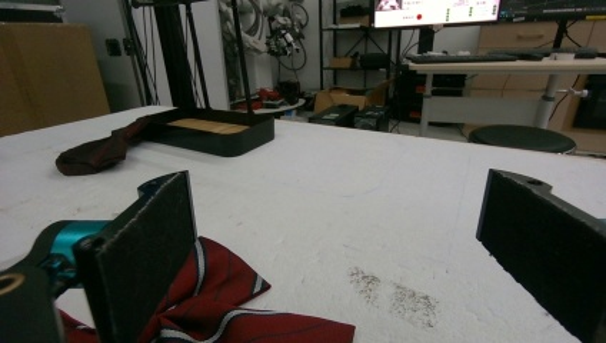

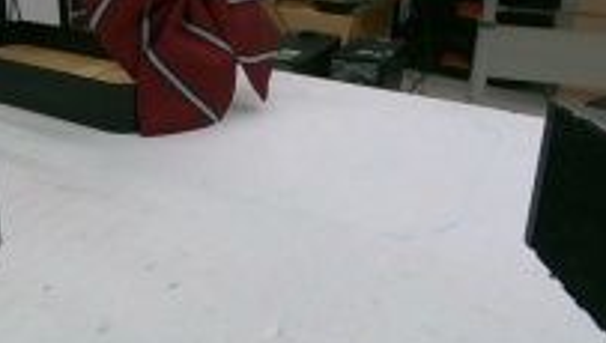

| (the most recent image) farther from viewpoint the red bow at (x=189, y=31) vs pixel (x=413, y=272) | the red bow at (x=189, y=31) |
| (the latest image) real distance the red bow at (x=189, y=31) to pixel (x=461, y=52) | 2.7 m |
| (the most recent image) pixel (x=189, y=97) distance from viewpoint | 0.4 m |
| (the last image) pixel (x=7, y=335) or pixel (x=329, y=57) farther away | pixel (x=329, y=57) |
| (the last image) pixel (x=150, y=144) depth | 0.4 m |
